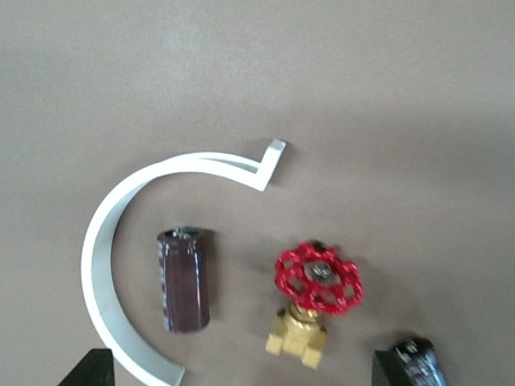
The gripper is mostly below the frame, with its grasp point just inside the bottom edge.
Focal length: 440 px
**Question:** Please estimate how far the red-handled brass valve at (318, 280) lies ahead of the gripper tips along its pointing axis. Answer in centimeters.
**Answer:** ~8.0 centimeters.

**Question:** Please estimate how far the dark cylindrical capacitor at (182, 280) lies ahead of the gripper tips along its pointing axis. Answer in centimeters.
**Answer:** ~10.3 centimeters.

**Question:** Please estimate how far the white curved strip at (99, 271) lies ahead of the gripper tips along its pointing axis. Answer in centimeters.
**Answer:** ~12.7 centimeters.

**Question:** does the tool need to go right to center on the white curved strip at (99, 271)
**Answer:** No.

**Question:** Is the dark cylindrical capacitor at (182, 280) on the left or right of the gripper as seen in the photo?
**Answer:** Left.

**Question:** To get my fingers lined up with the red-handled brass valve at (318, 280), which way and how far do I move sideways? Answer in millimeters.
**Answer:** Right 37 millimeters.

